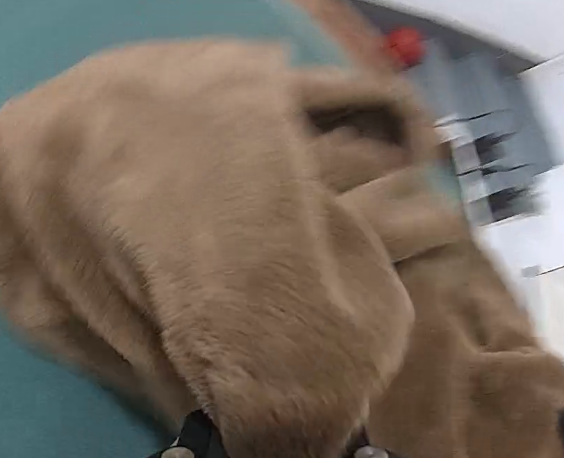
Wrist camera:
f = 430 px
The depth of the surface at (462, 59) is 1.97 m.
Along the camera's viewing axis, the surface at (363, 5) is 1.83 m out.
Measured point to point, the surface at (533, 233) and the surface at (76, 338) are 1.71 m apart.
Given the surface at (294, 245) and the surface at (533, 210), the farther one from the lens is the surface at (533, 210).
From the viewpoint of this photo, the surface at (226, 7) is 0.35 m away.
